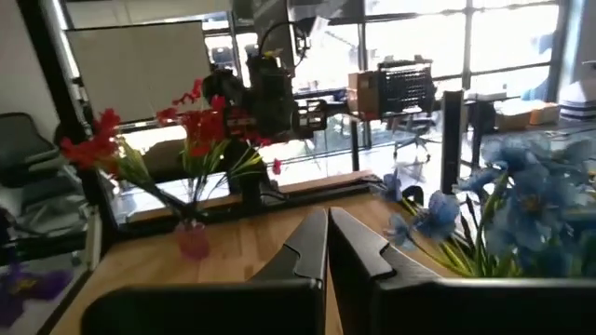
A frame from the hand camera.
- distance from camera to the pink vase (mm)? Answer in JSON.
- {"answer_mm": 632}
- Can you estimate how wide the pink vase actually is (mm)? Answer in JSON.
- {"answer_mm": 59}
